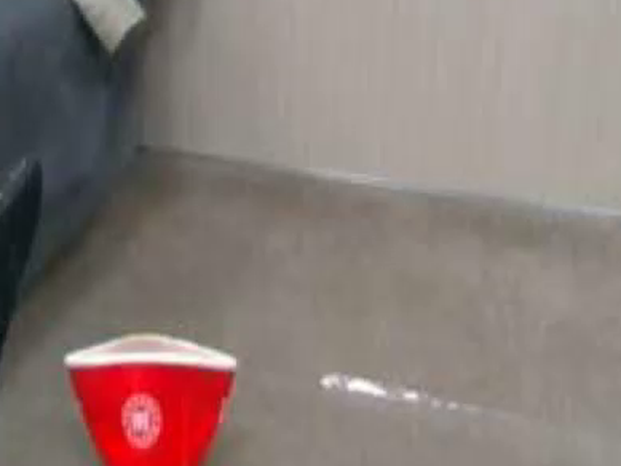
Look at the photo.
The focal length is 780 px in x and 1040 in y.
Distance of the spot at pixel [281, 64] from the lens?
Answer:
118.1 centimetres
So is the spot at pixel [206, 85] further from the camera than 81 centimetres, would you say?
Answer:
yes
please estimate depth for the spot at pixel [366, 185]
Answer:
121.5 centimetres
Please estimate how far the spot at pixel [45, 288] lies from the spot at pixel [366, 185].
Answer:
49.8 centimetres
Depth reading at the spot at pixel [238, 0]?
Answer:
115.9 centimetres
